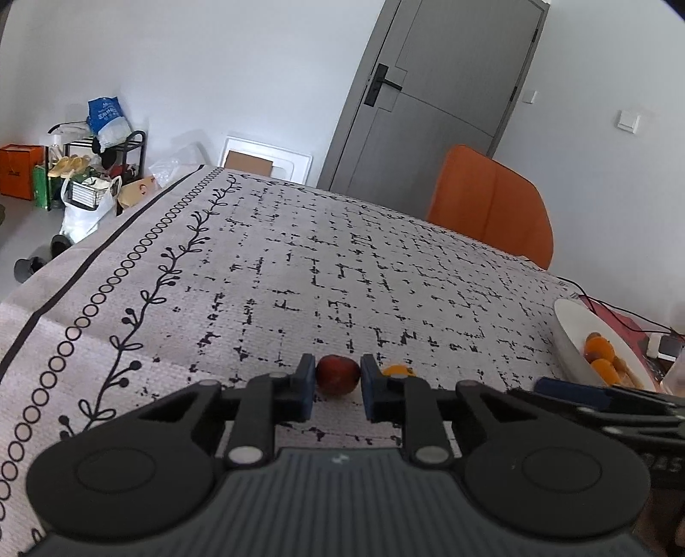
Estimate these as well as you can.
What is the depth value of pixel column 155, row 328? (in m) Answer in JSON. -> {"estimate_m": 0.16}
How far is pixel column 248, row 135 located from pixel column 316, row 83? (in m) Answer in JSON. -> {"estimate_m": 0.43}
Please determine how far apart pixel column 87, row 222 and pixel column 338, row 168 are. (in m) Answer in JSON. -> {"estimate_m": 1.30}
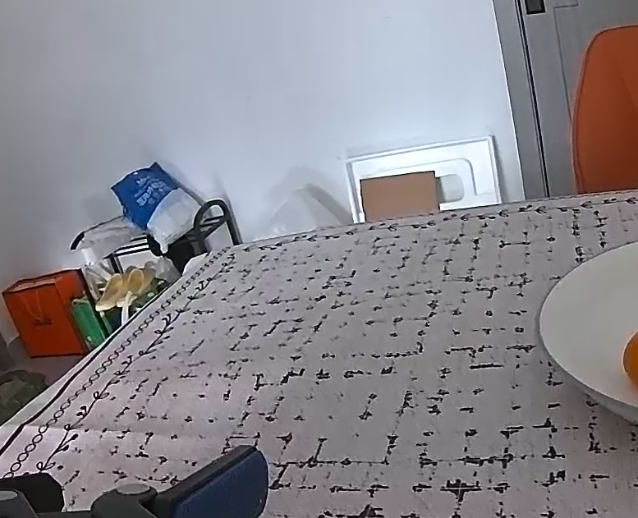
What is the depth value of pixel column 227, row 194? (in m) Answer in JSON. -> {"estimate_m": 2.16}
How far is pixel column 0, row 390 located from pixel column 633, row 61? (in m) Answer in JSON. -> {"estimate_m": 2.65}
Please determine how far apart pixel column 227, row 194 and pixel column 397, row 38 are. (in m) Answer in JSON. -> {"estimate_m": 0.80}
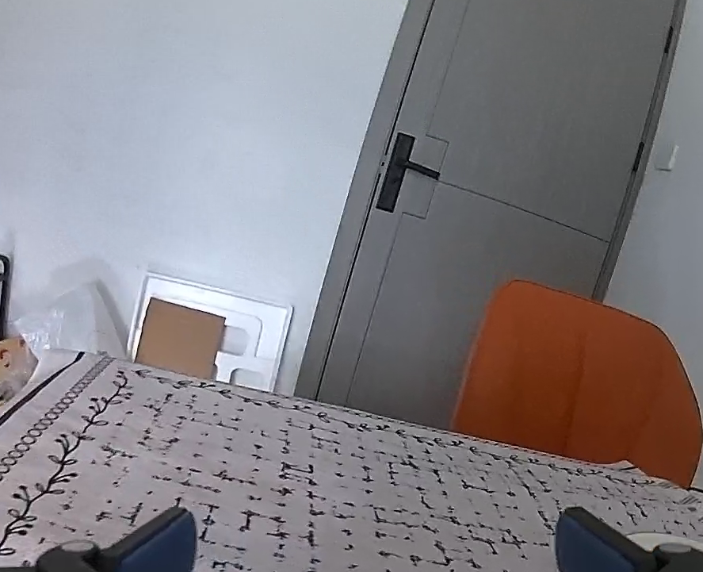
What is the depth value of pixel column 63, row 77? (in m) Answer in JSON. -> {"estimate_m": 1.61}
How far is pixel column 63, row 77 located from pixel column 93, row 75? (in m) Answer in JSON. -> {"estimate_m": 0.11}
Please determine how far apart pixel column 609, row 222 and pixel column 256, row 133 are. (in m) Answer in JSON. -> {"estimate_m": 1.14}
